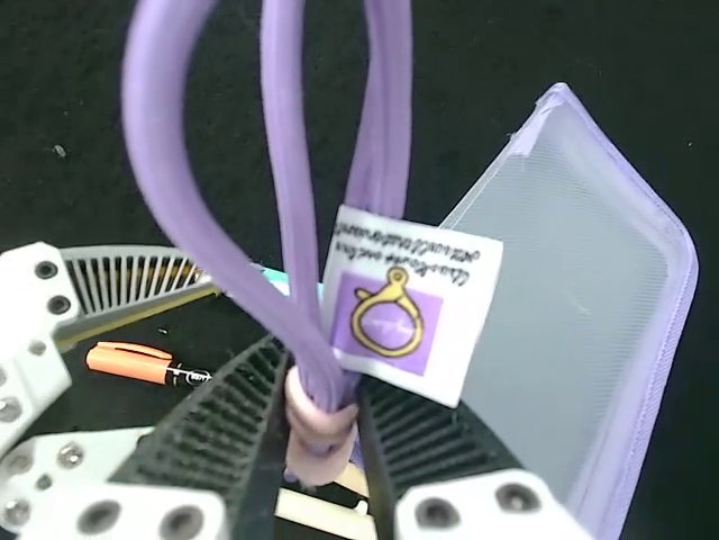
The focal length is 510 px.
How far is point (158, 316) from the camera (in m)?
0.27
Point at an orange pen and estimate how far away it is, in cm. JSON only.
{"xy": [129, 360], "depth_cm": 25.8}
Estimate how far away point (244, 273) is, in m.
0.08
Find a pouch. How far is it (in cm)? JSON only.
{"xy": [562, 305], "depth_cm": 27.4}
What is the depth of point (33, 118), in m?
0.30
